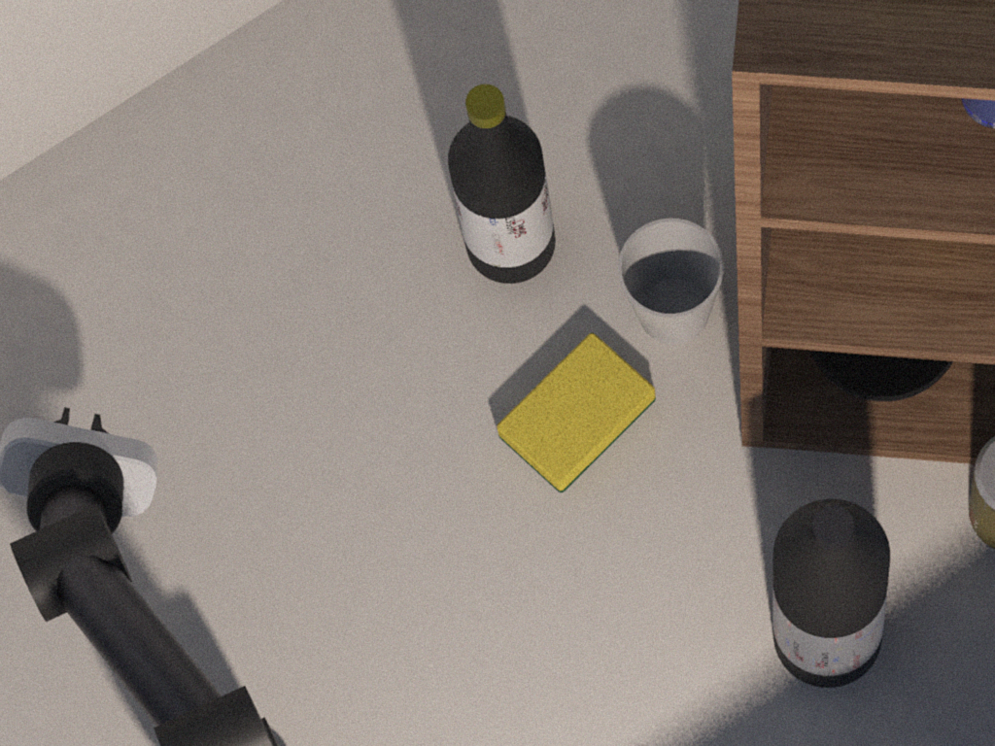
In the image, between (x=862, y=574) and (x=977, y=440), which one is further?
(x=977, y=440)

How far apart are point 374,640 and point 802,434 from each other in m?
0.39

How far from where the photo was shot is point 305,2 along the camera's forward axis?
3273 mm

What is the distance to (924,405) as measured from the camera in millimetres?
3099

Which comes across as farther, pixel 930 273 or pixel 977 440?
pixel 977 440

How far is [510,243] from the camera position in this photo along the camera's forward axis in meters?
3.09

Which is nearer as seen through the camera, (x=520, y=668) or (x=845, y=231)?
(x=845, y=231)

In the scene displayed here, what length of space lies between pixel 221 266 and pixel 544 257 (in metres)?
0.28

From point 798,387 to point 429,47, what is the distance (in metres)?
0.44

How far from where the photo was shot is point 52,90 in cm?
315.9

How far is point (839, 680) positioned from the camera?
9.926 feet

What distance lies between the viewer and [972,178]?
262.2 centimetres

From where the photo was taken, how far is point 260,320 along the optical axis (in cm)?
318.1

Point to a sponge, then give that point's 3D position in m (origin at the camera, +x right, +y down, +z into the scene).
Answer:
(576, 412), at (0.065, 0.032, 3.108)

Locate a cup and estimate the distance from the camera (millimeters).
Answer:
(671, 278), 3163 millimeters

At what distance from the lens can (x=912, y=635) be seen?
3.06m

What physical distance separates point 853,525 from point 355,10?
76.1cm

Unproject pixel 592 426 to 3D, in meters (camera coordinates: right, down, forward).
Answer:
(0.078, 0.044, 3.103)

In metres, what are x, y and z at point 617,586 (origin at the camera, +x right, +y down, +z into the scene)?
(0.098, 0.174, 3.085)
